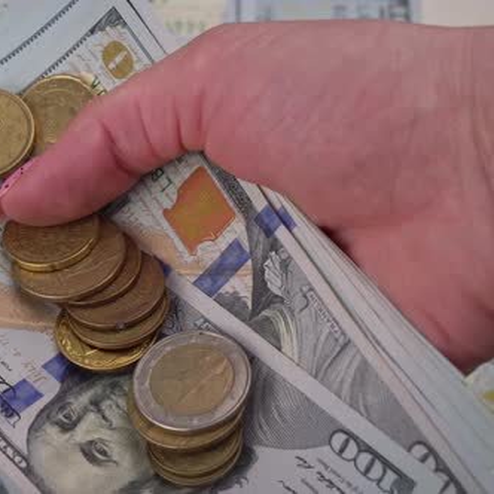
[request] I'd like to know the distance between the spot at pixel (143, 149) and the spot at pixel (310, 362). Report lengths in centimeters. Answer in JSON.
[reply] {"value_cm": 5.8}
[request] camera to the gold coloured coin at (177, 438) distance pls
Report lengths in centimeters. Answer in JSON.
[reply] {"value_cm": 30.2}
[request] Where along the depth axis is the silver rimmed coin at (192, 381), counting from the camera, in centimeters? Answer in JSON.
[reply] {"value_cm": 30.8}
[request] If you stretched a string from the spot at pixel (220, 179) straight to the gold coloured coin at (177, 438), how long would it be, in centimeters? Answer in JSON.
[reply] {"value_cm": 6.0}
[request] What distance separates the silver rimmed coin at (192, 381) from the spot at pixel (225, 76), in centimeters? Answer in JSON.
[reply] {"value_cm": 6.4}
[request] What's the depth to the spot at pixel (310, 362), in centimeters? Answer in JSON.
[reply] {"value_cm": 31.7}
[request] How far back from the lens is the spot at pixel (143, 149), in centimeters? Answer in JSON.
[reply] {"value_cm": 31.6}
